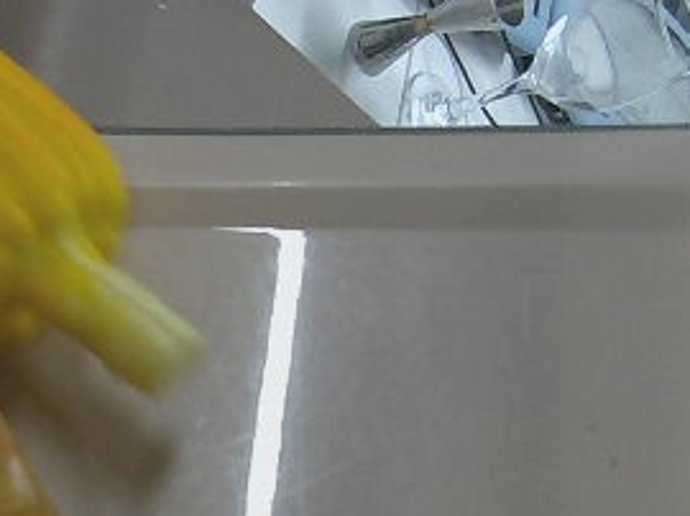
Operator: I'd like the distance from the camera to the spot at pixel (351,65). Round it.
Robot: 86 centimeters
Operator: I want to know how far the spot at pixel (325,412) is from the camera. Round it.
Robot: 25 centimeters
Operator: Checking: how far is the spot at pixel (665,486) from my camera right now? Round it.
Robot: 25 centimeters
